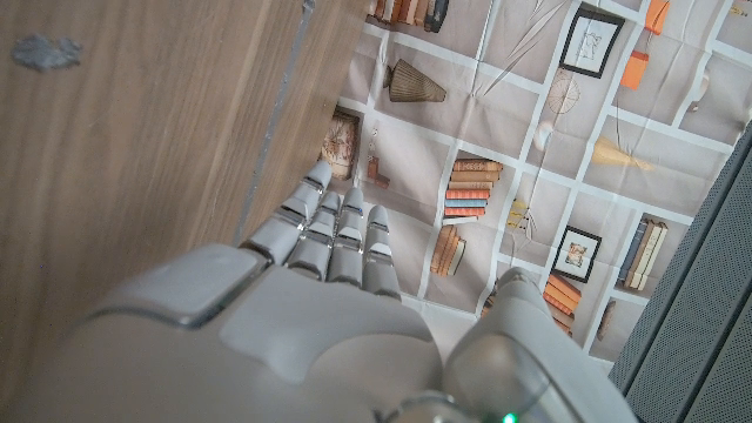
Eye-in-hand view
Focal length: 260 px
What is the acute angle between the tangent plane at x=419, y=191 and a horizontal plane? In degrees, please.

89 deg

